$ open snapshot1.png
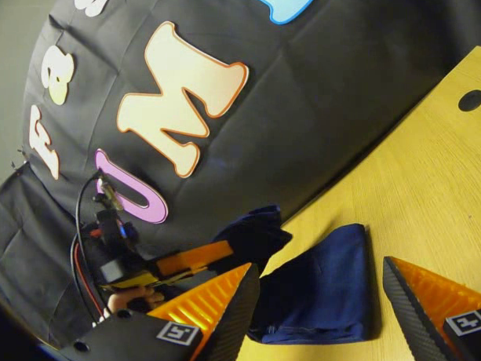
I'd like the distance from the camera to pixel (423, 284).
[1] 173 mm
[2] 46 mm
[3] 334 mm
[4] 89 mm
4
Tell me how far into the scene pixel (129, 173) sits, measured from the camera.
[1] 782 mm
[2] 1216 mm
1
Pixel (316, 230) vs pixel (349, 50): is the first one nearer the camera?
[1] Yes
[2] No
2
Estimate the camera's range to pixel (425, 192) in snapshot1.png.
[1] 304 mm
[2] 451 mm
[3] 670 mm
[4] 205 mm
1
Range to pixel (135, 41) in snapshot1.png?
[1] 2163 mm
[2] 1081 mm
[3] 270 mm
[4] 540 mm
4
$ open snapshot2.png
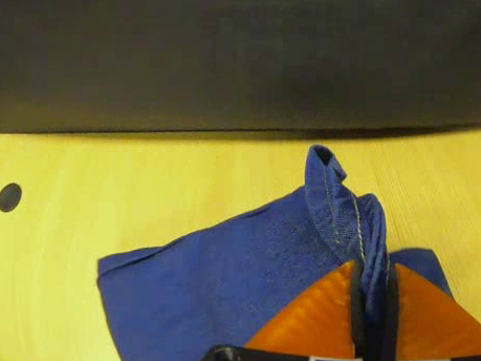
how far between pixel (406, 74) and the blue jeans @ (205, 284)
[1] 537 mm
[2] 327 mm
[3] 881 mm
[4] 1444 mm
2
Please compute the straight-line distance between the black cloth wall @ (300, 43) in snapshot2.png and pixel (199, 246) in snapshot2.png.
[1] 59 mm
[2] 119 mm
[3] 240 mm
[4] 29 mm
3
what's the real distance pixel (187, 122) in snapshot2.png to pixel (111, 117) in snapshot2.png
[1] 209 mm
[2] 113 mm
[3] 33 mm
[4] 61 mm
2
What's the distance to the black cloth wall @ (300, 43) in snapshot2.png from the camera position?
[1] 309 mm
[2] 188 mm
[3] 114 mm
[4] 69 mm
1
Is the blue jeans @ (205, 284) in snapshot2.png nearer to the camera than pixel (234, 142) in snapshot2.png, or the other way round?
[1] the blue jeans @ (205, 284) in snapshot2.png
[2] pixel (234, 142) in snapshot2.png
1
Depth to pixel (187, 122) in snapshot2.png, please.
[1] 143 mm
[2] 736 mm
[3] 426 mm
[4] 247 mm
3
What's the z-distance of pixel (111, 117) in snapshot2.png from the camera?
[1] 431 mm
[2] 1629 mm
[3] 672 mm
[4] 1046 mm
1
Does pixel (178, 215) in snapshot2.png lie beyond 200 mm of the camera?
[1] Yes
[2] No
1
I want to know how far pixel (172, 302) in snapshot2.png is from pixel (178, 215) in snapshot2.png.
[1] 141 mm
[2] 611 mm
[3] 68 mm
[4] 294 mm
1
